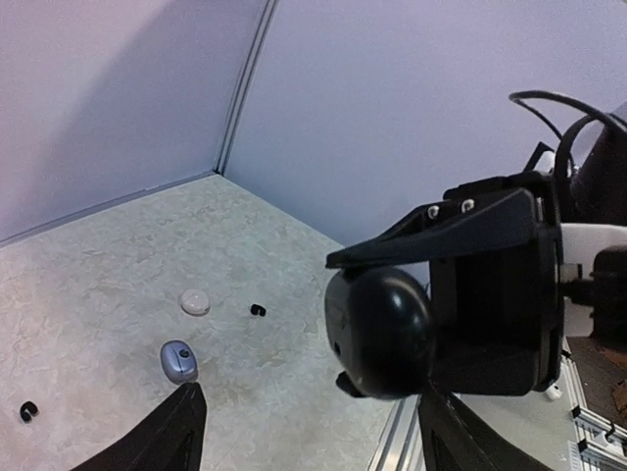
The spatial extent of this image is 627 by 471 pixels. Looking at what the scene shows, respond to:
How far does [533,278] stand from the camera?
112 millimetres

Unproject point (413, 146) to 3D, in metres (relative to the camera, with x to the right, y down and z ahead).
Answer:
(0.258, -0.211, 0.792)

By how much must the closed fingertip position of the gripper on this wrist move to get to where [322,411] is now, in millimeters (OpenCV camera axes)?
(17, 214, 353)

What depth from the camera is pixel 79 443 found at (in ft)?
0.893

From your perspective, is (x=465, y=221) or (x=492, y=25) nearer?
(x=465, y=221)

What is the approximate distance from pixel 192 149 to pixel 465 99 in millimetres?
739

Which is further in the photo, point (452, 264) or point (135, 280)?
point (135, 280)

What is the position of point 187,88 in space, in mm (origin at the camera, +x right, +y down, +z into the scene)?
(-309, -357, 750)

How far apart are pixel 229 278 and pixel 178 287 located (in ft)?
0.346

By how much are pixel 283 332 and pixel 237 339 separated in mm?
86

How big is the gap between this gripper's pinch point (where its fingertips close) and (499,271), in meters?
0.095

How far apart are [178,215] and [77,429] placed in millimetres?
530

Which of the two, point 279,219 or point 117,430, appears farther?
point 279,219

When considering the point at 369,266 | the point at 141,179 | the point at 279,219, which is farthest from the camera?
the point at 279,219

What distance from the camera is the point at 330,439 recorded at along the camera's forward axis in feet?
1.338

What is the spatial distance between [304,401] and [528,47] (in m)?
0.866

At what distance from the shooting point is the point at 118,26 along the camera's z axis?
479 millimetres

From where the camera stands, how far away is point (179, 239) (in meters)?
0.665

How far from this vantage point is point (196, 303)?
52.1 cm

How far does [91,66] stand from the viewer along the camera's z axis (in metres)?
0.480

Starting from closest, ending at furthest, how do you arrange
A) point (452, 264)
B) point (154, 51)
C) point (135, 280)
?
point (452, 264) → point (135, 280) → point (154, 51)

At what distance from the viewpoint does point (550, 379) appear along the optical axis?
11.4cm

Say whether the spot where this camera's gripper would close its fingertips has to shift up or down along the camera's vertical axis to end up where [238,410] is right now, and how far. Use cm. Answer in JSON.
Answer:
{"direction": "down", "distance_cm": 19.1}

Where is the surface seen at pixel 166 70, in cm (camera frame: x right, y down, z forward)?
(-33.0, -36.6, 65.3)

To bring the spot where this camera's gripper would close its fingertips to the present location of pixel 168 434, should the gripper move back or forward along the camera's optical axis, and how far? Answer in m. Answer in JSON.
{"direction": "back", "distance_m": 0.026}

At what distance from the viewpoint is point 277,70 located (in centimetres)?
87.9

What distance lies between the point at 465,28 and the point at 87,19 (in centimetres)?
80.1
